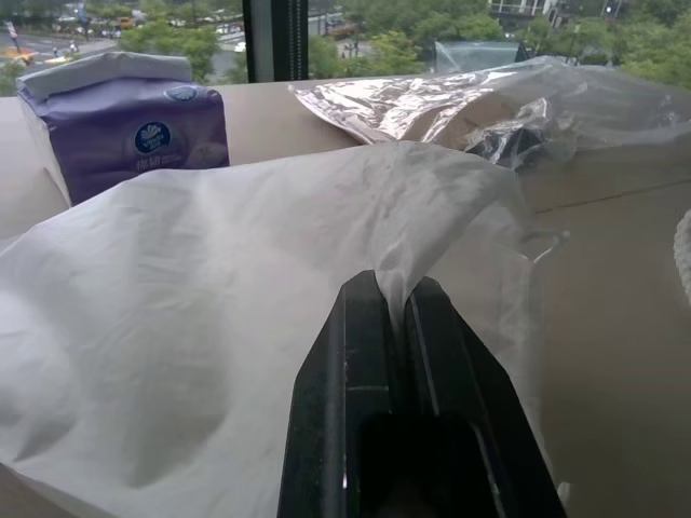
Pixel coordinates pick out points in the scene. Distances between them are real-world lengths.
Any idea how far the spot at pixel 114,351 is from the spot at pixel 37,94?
I get 22.3cm.
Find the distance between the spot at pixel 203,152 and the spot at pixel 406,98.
Roughly 20.4cm.
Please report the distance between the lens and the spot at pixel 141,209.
About 15.6cm from the camera.
